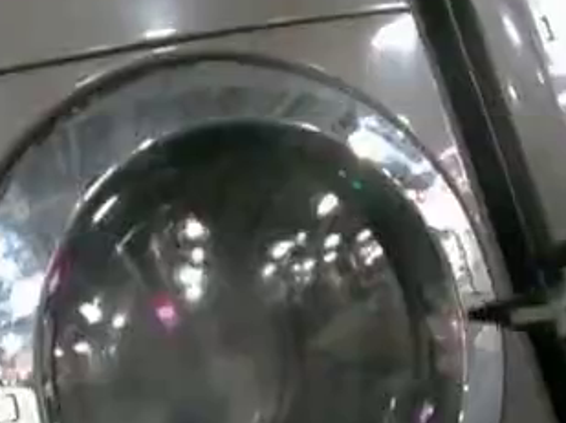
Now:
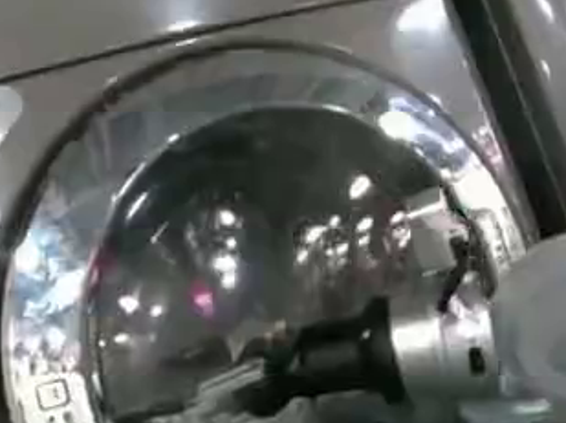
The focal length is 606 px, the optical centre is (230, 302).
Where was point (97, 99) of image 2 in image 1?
[65, 103]
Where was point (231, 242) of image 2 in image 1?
[196, 255]
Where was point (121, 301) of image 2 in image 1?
[81, 309]
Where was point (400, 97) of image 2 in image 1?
[370, 118]
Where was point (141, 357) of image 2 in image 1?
[99, 370]
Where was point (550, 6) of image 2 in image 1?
[518, 34]
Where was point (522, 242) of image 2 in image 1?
[484, 263]
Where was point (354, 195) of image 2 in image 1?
[322, 212]
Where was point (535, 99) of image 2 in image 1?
[502, 125]
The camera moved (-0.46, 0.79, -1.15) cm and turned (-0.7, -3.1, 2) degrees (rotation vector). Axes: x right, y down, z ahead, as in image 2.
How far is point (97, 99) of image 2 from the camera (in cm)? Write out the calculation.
In image 1: (65, 103)
Lens distortion: small
With the camera's turn undone = (65, 103) rotated by (0.7, 3.1, -2) degrees = (92, 103)
Shift in x = 92 - 97 = -5 px, too small to triangulate
Estimated depth ≈ 53.8 cm
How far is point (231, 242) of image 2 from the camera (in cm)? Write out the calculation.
In image 1: (196, 255)
Lens distortion: small
With the camera's turn undone = (196, 255) rotated by (0.7, 3.1, -2) degrees = (227, 248)
Shift in y = 248 - 242 = 6 px, too small to triangulate
Estimated depth ≈ 58.7 cm
